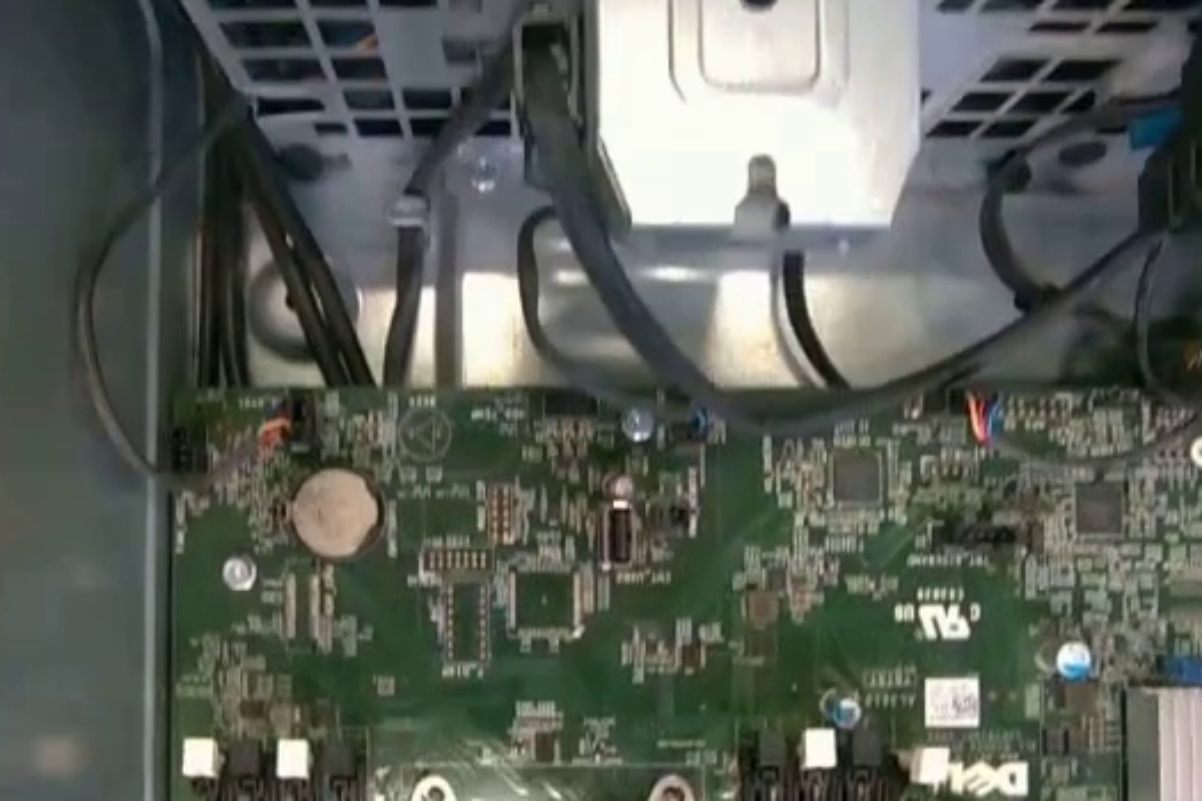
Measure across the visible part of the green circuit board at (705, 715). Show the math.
Actual span ~ 22.5 cm
Endpoints: (175, 715), (1125, 715)
Span in pixels = 1125 - 175 = 950 px
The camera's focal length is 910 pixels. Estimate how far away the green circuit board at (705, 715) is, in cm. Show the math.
Depth = focal length * actual span / span in pixels = 910 * 22.5 / 950 = 21.6 cm
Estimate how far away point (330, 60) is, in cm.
18.7
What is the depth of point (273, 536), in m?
0.215
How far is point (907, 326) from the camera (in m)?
0.228
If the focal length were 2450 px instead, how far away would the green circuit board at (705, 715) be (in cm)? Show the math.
Depth = focal length * actual span / span in pixels = 2450 * 22.5 / 950 = 58.0 cm
